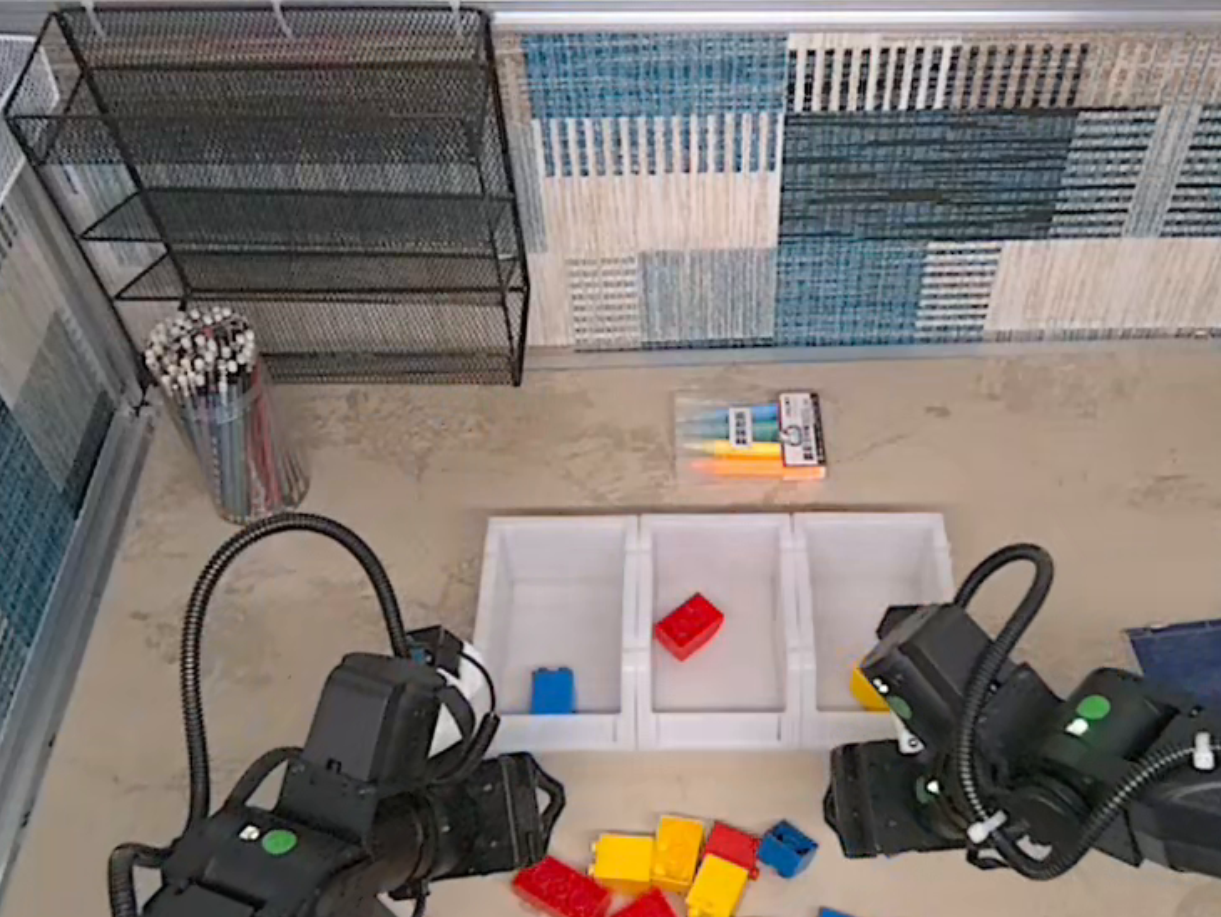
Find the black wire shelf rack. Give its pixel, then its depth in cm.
(332, 184), 111.2 cm
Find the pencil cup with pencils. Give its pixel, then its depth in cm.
(211, 368), 97.7 cm
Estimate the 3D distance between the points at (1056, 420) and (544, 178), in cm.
52.0
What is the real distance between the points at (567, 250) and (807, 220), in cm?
22.2
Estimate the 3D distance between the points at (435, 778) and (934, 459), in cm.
60.7
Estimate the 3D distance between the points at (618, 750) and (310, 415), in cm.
46.9
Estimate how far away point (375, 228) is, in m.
1.16
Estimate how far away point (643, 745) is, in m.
0.94
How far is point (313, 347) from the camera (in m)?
1.24
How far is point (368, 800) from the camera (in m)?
0.63
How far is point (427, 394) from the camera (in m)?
1.21
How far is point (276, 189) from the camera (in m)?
1.11
